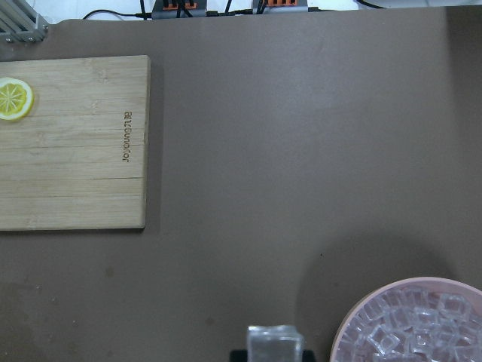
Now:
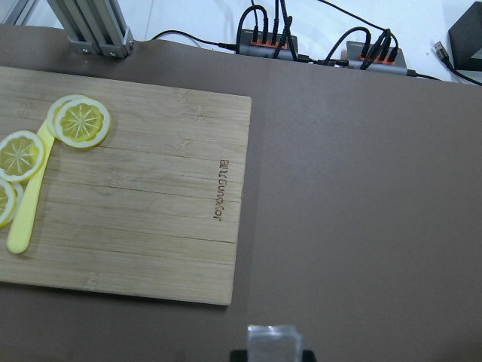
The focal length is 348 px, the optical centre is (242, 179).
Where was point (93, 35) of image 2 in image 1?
[7, 25]
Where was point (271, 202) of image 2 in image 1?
[174, 142]
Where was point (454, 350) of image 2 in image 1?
[337, 242]
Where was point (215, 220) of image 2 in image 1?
[124, 162]
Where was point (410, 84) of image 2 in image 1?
[293, 20]
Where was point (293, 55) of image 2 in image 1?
[199, 13]
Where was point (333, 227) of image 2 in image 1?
[227, 155]
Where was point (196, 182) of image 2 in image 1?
[107, 133]
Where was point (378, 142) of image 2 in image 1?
[265, 77]
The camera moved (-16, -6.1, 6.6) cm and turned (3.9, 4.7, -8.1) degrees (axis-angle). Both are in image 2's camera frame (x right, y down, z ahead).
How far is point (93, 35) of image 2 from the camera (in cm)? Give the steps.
In image 1: (7, 25)
Lens distortion: small
Without the rotation = (7, 25) rotated by (-3.9, -4.7, 8.1) degrees = (-5, 11)
Parallax in x = -5 - 93 = -98 px
Pixels from centre = -5 - 242 = -247 px
Depth = (focal length × move right - pixels from centre × move ahead) / parallax = (348 × (-16) - (-247) × 6.6) / (-98) = (-5568 - (-1630.2)) / (-98) = -3937.8 / (-98) = 40.2 cm
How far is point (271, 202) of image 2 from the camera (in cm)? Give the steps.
In image 1: (174, 142)
Lens distortion: small
Without the rotation = (174, 142) rotated by (-3.9, -4.7, 8.1) degrees = (149, 154)
Parallax in x = 149 - 271 = -122 px
Pixels from centre = 149 - 242 = -93 px
Depth = (focal length × move right - pixels from centre × move ahead) / parallax = (348 × (-16) - (-93) × 6.6) / (-122) = (-5568 - (-613.8)) / (-122) = -4954.2 / (-122) = 40.6 cm
